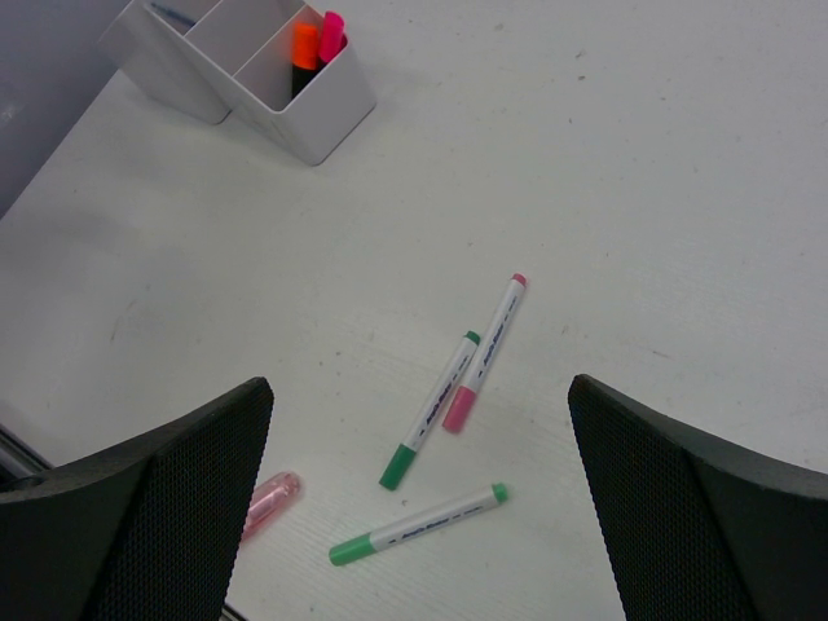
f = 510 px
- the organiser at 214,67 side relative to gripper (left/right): left
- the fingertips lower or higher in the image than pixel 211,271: lower
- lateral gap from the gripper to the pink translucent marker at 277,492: left 10.2 cm
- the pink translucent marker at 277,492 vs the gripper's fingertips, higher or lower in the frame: lower
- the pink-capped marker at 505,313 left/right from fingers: right 5.9 cm
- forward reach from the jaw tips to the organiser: 34.5 cm
